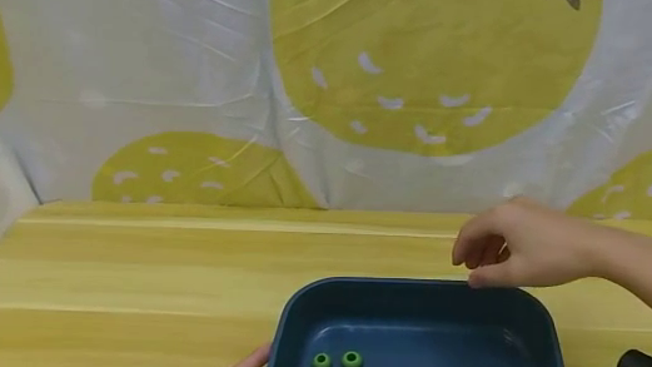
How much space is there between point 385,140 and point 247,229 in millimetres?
210

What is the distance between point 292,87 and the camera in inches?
24.44

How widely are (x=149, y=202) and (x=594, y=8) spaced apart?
577 mm

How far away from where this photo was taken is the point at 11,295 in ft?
2.220

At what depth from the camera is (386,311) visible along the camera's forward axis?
1.927 feet

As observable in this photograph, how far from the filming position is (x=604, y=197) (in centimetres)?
67.6

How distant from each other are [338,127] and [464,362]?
295mm

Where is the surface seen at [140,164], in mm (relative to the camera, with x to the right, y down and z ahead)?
(-219, -26, 738)

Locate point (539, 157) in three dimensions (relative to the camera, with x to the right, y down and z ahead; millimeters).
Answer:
(246, -33, 657)

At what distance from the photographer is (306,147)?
0.684 m

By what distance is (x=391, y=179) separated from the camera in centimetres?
70.4

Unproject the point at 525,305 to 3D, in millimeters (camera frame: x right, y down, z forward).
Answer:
(197, 134, 573)

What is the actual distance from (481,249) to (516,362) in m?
0.128

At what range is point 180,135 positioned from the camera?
0.691 meters

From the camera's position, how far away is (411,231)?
2.345 feet

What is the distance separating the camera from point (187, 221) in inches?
29.58

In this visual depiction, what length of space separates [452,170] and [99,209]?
17.35 inches
